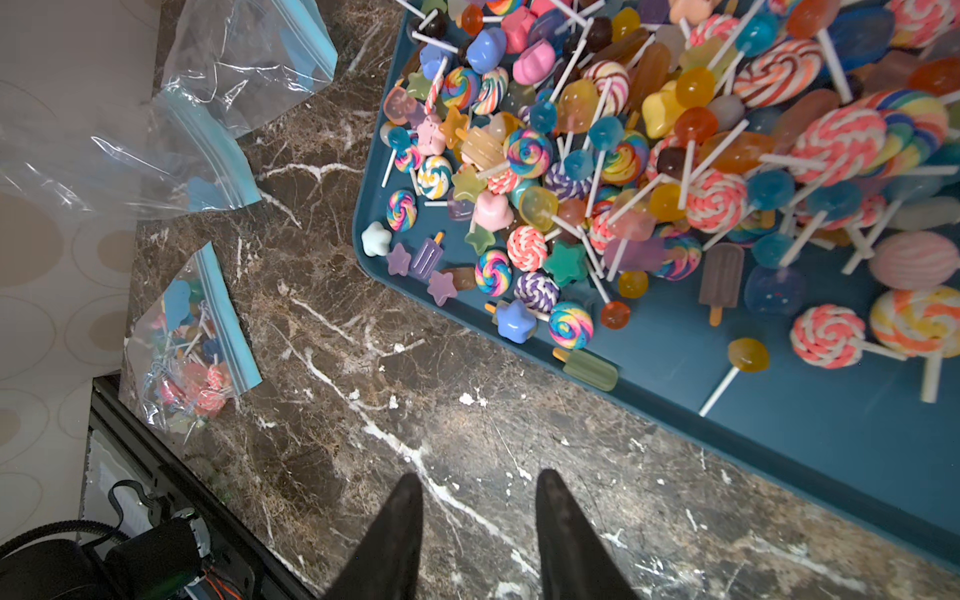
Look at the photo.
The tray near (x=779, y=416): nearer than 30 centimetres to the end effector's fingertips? yes
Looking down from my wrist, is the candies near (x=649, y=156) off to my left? no
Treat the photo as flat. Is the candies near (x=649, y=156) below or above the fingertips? above
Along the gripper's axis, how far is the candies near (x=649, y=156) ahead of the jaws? about 0.10 metres
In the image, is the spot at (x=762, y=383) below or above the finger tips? above
